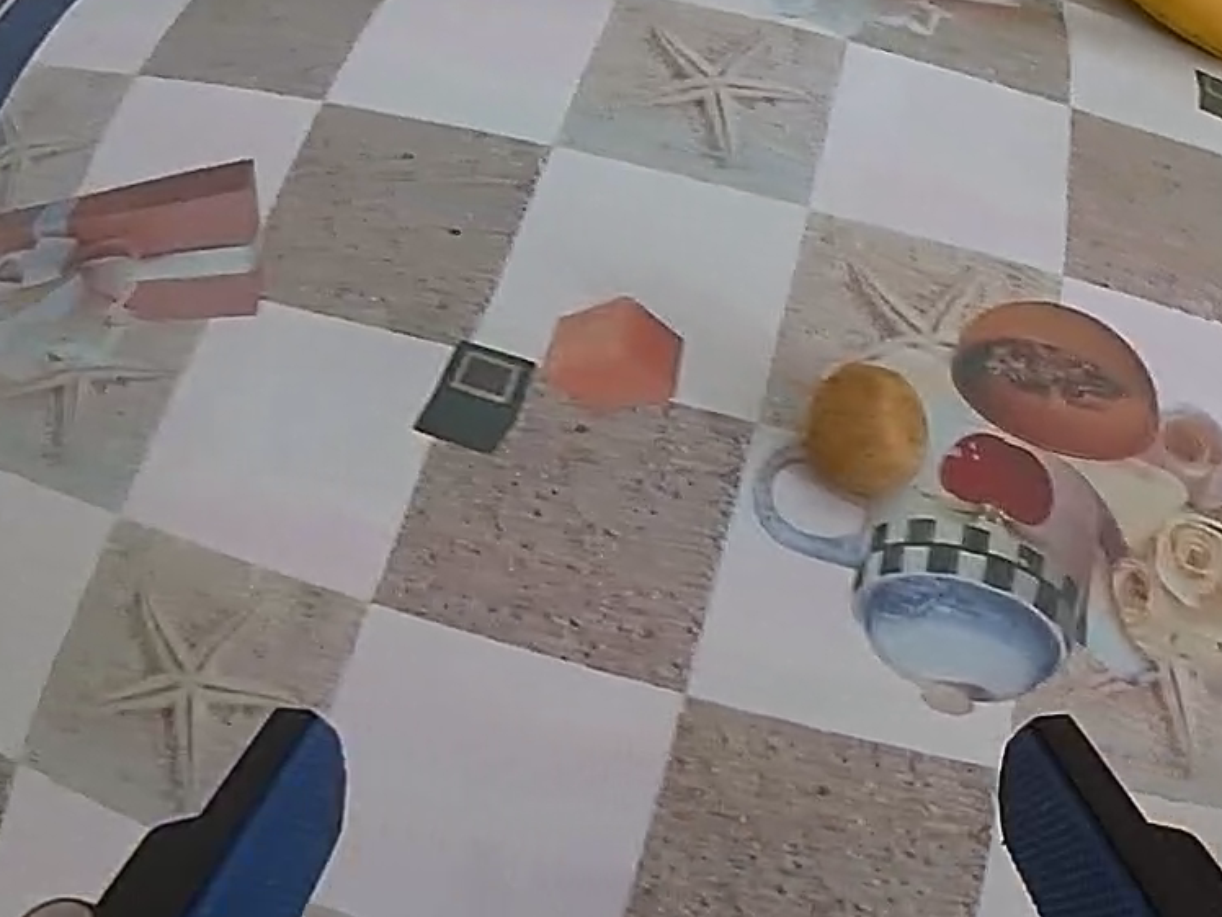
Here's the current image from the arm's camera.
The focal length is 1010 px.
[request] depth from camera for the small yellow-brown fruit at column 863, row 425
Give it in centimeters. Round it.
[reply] 20 centimetres
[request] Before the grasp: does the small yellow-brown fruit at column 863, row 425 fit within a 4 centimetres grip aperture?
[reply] yes
